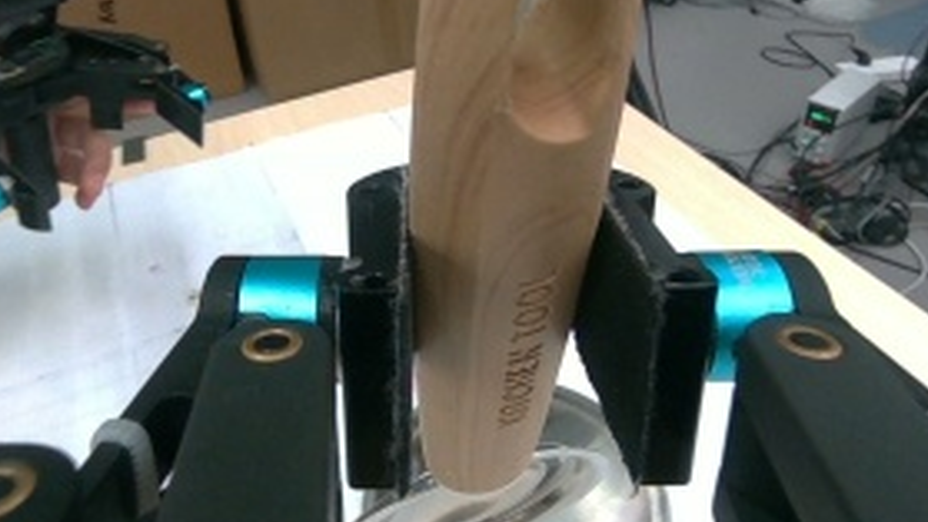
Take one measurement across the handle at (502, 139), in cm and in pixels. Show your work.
Real size ≈ 2.2 cm
Opposite edges: (415, 130), (610, 151)
Apparent size = √((610 - 415)² + (151 - 130)²) = 196 px
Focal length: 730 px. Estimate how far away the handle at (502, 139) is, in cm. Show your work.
Distance = focal length · real size / apparent size = 730 · 2.2 / 196 = 8.2 cm
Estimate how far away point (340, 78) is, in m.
2.116
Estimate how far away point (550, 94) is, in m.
0.079
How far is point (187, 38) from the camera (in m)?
1.966
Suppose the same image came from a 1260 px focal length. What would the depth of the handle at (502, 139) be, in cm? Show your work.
Distance = focal length · real size / apparent size = 1260 · 2.2 / 196 = 14.1 cm
